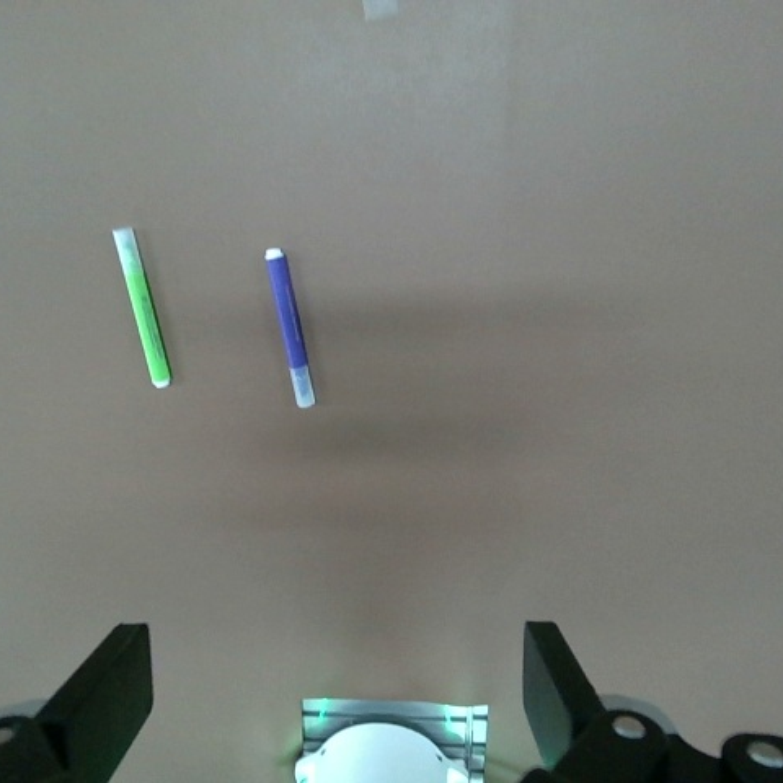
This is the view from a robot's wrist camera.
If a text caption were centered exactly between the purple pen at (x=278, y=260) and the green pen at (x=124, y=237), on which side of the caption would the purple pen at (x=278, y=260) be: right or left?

Right.

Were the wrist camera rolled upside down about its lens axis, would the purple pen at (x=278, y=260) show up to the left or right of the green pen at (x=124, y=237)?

Left.

